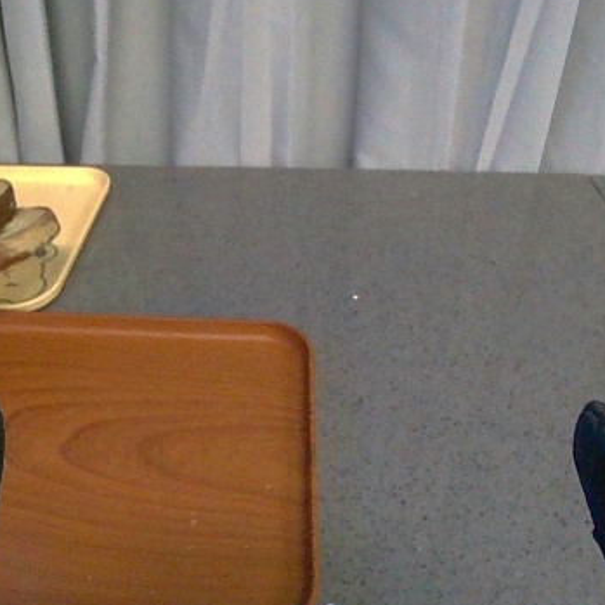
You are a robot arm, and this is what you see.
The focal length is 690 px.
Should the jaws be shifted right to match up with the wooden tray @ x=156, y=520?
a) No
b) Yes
a
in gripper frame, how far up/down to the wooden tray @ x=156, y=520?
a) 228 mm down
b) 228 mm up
a
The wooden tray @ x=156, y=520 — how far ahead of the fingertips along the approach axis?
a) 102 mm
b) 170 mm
b
